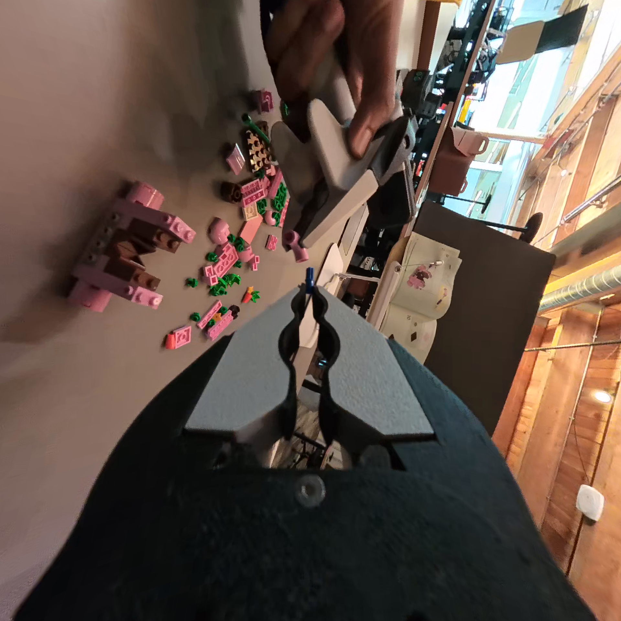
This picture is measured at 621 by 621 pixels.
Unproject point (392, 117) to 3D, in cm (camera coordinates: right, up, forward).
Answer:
(5.9, 13.8, 18.7)

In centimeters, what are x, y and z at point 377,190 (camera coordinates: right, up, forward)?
(6.6, 11.8, 25.7)

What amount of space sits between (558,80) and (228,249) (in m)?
7.809

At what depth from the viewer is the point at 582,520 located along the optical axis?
257.5 cm

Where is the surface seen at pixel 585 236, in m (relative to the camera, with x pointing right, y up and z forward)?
(3.218, 0.860, 3.044)

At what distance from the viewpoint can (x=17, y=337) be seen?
0.125 meters

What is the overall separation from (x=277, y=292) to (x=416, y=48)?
0.709 metres

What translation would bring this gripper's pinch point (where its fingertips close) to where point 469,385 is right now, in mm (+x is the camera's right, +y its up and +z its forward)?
(302, -156, 343)

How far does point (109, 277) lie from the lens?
0.427 ft

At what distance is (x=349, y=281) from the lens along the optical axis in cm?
414.1

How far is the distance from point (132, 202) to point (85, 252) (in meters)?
0.036

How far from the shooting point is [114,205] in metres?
0.141

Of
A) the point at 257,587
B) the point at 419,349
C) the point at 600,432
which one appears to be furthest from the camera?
the point at 600,432

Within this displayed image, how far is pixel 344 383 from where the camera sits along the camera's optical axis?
0.077 metres

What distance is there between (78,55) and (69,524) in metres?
0.282

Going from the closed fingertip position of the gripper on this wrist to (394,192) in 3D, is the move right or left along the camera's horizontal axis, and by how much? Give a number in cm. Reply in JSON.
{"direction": "right", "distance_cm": 8.1}

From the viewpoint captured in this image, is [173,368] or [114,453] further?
[173,368]

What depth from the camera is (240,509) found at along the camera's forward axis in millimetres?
47

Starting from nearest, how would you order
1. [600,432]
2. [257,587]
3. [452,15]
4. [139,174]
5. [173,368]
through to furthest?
[257,587] → [139,174] → [173,368] → [452,15] → [600,432]

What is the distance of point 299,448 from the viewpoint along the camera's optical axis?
4.698m

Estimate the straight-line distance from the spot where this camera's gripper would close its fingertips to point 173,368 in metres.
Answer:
0.158

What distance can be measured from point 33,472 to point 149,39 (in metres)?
0.247

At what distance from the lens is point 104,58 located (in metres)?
0.121

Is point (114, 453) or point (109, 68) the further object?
point (109, 68)

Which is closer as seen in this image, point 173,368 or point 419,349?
point 173,368

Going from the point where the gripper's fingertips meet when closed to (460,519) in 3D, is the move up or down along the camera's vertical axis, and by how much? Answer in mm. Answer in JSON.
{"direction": "down", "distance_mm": 51}

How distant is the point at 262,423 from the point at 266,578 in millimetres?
30
